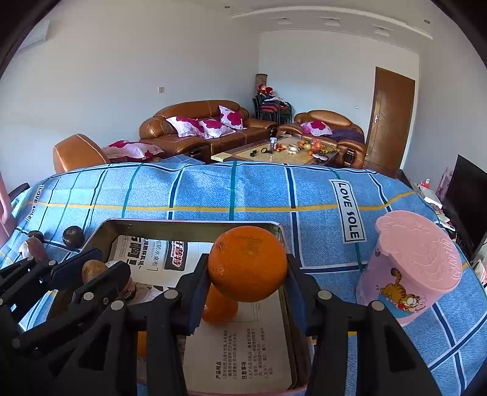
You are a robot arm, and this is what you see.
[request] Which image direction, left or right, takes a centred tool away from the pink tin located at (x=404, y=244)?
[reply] Left.
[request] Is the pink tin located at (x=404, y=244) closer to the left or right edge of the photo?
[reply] Right.
